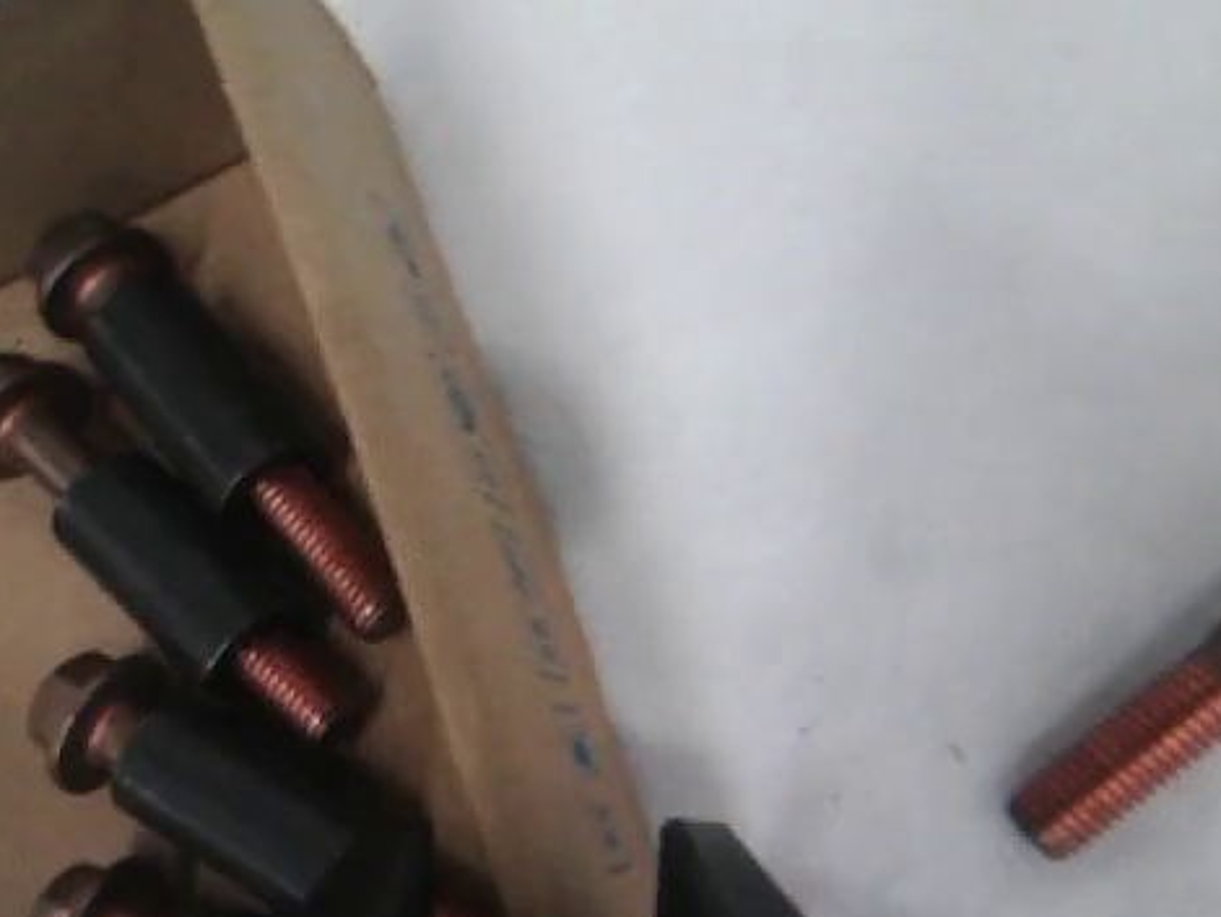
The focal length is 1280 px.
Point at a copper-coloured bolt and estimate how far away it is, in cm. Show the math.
Pixel: (113, 292)
Edges: (180, 467), (269, 387)
Span in pixels = √((269 - 180)² + (467 - 387)²) = 120 px
Real span ≈ 1.6 cm
Distance from the camera = focal length · real span / span in pixels = 1280 · 1.6 / 120 = 17.1 cm
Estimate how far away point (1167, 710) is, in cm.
14.2
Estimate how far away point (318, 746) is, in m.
0.162
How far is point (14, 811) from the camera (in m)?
0.188
